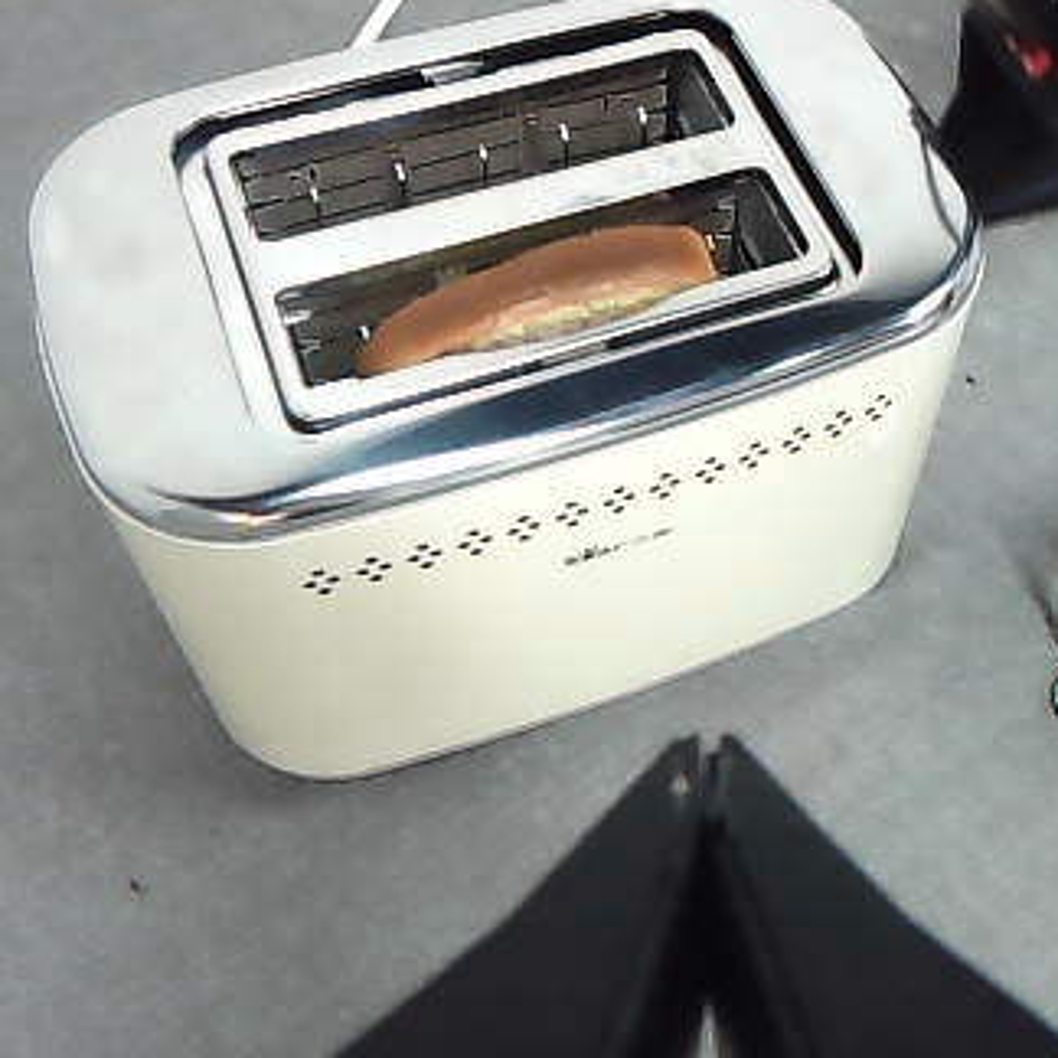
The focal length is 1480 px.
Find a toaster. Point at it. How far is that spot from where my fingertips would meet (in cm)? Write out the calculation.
Where the fingertips would meet: pixel (715, 841), depth ≈ 12.3 cm
Toaster: pixel (413, 563), depth ≈ 37.8 cm
Ahead = object depth - fingertip depth = 37.8 - 12.3 = 25.5 cm
Right of the fingertips ≈ -7.5 cm
Down from the fingertips ≈ -1.0 cm
Distance = sqrt(ahead^2 + right^2 + down^2) = sqrt(25.5^2 + (-7.5)^2 + (-1.0)^2) = 26.6 cm
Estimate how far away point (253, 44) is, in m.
0.69
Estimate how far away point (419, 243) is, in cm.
38.9
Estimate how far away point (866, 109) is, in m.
0.43
